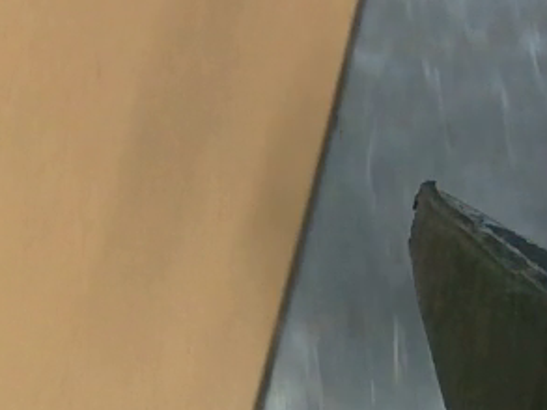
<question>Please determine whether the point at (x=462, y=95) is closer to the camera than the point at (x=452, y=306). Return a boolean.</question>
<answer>False</answer>
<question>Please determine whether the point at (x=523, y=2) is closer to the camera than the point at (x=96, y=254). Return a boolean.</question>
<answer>True</answer>
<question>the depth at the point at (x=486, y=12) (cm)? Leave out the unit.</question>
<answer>20.9</answer>
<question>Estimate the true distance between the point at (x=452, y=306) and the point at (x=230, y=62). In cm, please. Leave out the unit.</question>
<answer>12.2</answer>
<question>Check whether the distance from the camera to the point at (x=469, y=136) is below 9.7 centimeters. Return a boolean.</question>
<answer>False</answer>
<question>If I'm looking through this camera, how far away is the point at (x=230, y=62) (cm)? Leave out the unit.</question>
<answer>23.2</answer>
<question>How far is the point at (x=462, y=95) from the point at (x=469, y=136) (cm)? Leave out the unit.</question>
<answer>1.1</answer>
